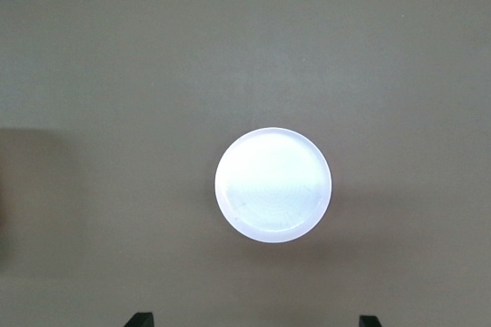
The real-world width of the pale plate is close to 19 centimetres.
The camera is separated from the pale plate by 56 centimetres.
